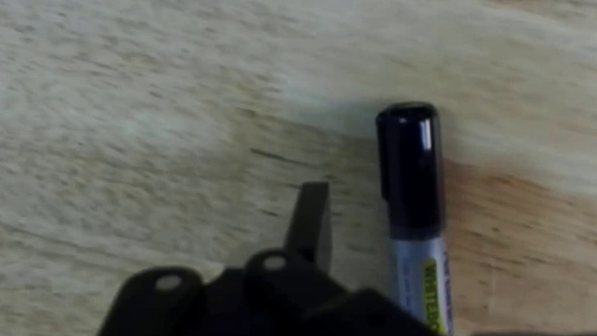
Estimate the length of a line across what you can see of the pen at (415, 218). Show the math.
Actual size ~ 1.6 cm
Endpoints: (388, 221), (442, 217)
Size in the image = sqrt((442 - 388)**2 + (221 - 217)**2) = 54 px
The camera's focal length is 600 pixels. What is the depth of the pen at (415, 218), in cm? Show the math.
Distance from the camera = focal length * actual size / size in the image = 600 * 1.6 / 54 = 17.8 cm
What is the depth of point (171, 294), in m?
0.104
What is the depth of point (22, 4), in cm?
18.4
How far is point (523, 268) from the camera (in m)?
0.197
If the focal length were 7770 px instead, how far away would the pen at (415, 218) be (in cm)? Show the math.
Distance from the camera = focal length * actual size / size in the image = 7770 * 1.6 / 54 = 230.2 cm
